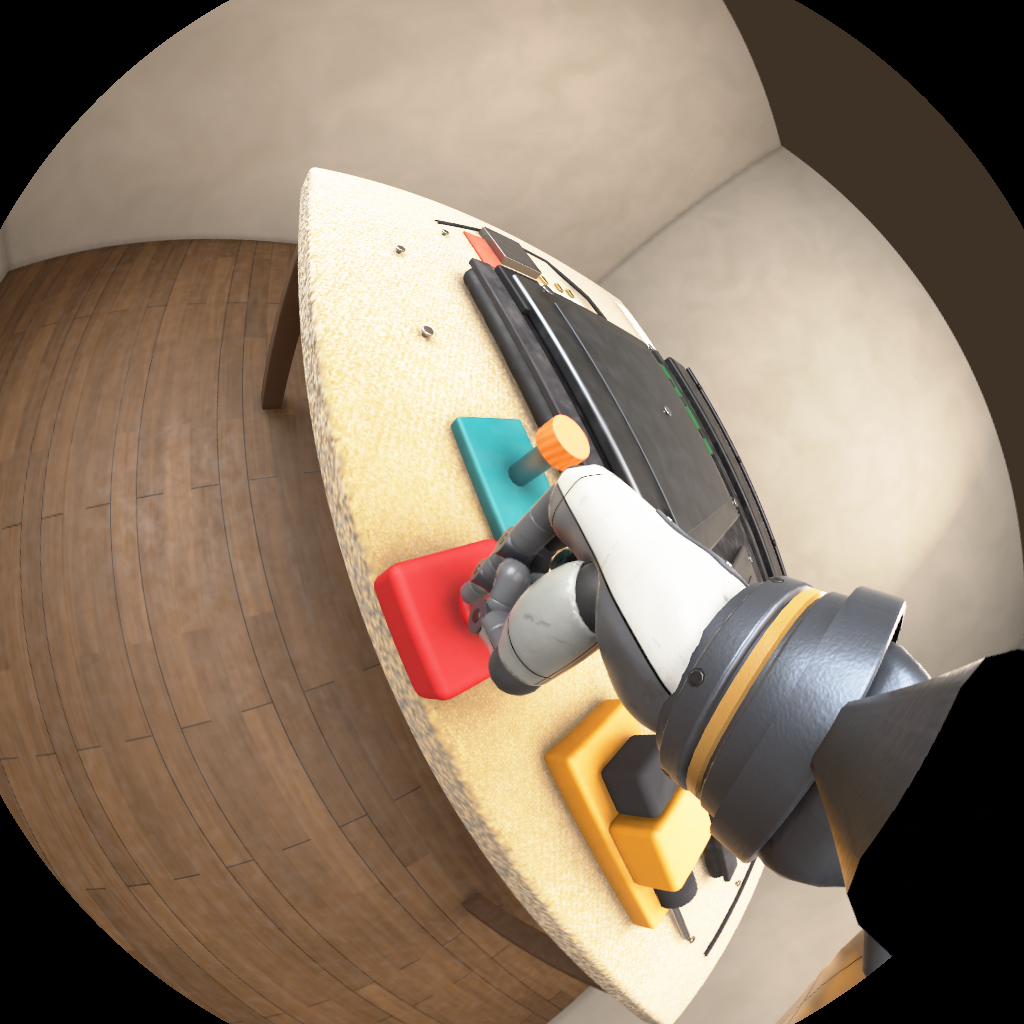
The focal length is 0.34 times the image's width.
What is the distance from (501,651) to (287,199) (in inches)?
80.01

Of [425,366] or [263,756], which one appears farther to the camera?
[263,756]

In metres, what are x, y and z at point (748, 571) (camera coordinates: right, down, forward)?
(0.521, 0.131, 0.649)

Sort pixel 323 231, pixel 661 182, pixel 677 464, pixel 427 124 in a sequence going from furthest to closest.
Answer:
pixel 661 182 > pixel 427 124 > pixel 677 464 > pixel 323 231

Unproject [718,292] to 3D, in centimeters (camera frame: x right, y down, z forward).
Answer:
(143.4, -152.4, 182.2)

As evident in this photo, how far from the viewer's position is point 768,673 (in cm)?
4.5

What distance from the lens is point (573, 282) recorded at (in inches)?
35.18

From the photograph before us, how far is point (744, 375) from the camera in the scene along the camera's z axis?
1.856 meters

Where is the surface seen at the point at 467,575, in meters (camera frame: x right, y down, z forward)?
(-0.029, 0.041, 0.227)

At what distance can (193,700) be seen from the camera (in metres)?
0.503

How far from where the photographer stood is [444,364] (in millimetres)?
367

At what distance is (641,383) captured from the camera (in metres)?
0.586

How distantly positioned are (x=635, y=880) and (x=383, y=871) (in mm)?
866

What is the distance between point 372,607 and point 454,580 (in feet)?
0.255

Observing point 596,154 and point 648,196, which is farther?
point 648,196

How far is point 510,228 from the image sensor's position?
1.700m

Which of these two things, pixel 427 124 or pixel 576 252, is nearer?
pixel 427 124

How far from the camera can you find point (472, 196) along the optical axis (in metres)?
1.387

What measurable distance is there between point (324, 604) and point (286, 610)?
0.109 metres

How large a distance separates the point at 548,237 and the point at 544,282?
1895mm

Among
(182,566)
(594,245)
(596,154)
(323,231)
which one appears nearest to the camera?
(323,231)

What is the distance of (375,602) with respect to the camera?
0.237 meters

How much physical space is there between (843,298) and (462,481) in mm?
2664
